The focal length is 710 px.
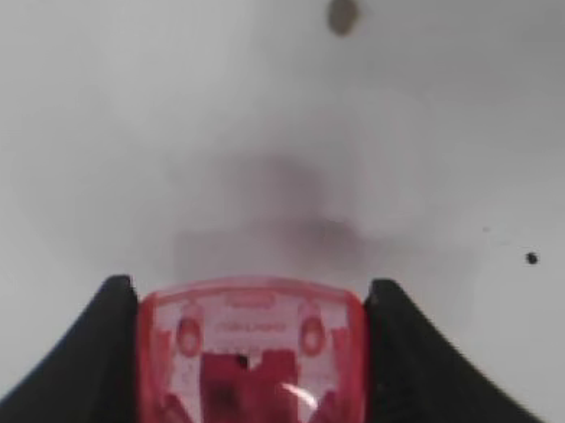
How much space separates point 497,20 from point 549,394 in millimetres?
84

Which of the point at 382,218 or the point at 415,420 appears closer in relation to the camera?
the point at 415,420

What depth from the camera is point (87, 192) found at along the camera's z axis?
13.7cm

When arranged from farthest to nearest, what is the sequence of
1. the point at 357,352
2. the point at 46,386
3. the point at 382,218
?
the point at 382,218 → the point at 357,352 → the point at 46,386

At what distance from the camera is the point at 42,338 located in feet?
0.516

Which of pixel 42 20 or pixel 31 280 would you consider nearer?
pixel 42 20

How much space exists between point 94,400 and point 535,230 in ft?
0.295

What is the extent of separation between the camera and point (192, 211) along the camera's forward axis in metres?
0.138

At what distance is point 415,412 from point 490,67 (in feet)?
0.206

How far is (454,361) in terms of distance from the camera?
0.303 ft

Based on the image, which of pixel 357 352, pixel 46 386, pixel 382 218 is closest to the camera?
pixel 46 386

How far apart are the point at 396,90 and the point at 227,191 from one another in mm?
37

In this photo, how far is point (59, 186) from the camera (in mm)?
137

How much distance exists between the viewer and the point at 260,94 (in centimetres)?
12.5

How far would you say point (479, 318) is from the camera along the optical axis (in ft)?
0.486

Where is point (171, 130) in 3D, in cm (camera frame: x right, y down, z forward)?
(-2.1, -1.5, 13.0)

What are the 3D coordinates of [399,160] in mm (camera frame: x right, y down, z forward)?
(21, -9, 131)

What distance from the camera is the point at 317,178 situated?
0.133 m

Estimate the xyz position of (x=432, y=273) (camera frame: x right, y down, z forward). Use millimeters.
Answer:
(30, 12, 143)

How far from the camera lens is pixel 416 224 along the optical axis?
138mm

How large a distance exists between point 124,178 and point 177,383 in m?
0.046

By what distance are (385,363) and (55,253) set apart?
0.253 feet

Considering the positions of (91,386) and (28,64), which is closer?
(91,386)
